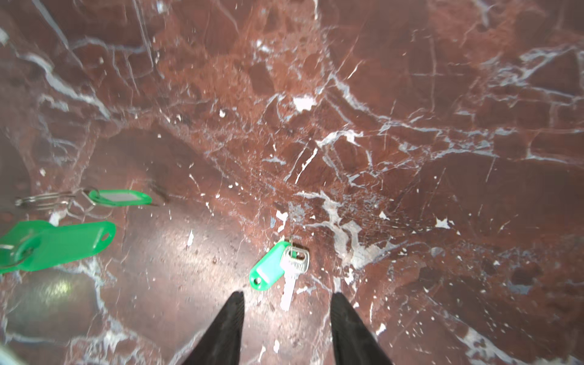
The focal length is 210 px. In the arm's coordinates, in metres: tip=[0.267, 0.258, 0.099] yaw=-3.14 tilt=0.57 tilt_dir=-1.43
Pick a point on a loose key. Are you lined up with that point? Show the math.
Loose key: at (273, 265)
Spot straight below the gripper: (291, 254)
Error right in the picture ≈ -0.016 m
Error up in the picture ≈ -0.010 m
Picture right, in the arm's axes = (cos(yaw), sin(yaw)) = (cos(-3.14), sin(-3.14)) = (-1.000, -0.002)
Picture up, in the arm's axes = (-sin(yaw), cos(yaw)) = (0.002, -1.000)
Move = error right · picture right + error up · picture up = -0.016 · (-1.000, -0.002) + (-0.010) · (0.002, -1.000) = (0.016, 0.010) m
Goal = tip + move = (0.267, 0.258) + (0.016, 0.010) = (0.283, 0.268) m
Distance to move = √(0.016² + 0.010²) = 0.019 m
Lined up (within 0.02 m)? 0.019 < 0.02, so yes
